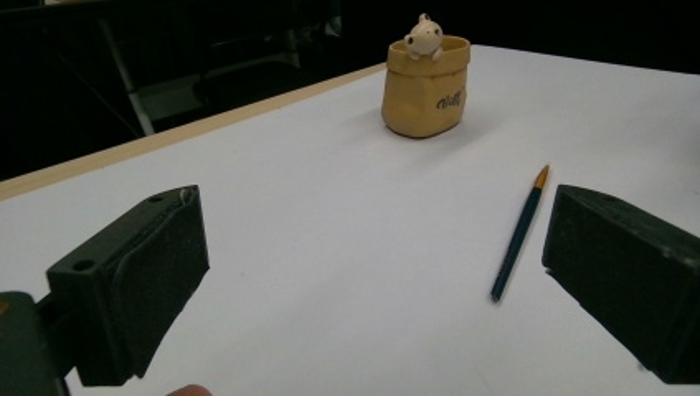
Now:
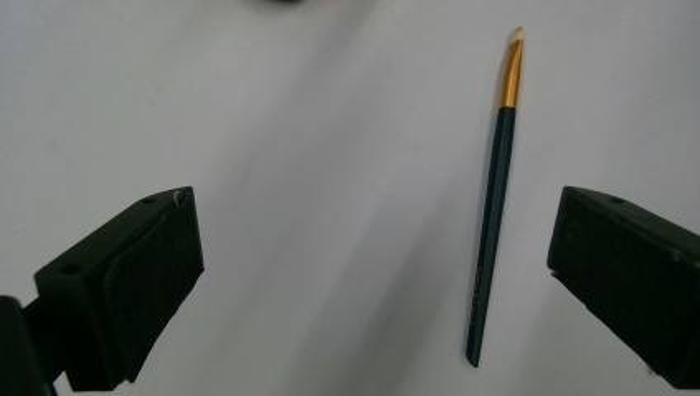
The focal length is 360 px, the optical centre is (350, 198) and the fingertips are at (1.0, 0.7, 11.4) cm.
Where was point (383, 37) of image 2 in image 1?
[464, 158]
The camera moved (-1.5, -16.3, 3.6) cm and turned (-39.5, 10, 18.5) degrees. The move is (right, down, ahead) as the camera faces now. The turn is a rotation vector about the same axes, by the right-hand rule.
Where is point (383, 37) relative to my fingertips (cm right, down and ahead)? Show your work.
In image 1: (464, 158)
Lens distortion: small
With the camera's turn undone = (464, 158) rotated by (39.5, -10, -18.5) degrees = (354, -204)
Shift in y = -204 - 37 = -241 px
Pixels from centre = -204 - 198 = -402 px
Depth = (focal length * move down - pixels from centre * move ahead) / shift = (360 * (-16.3) - (-402) * 3.6) / (-241) = (-5868 - (-1447.2)) / (-241) = -4420.8 / (-241) = 18.3 cm
Right of the camera = (x - centre x) * depth / focal length = (383 - 350) * 18.3 / 360 = 1.7 cm
Down from the camera = (y - centre y) * depth / focal length = (37 - 198) * 18.3 / 360 = -8.2 cm
Offset = (right, down, depth) - fingertips = (1.7, -8.2, 18.3) - (1.0, 0.7, 11.4) = (0.7, -8.9, 6.9) cm
Is that point where the fingertips would close? no
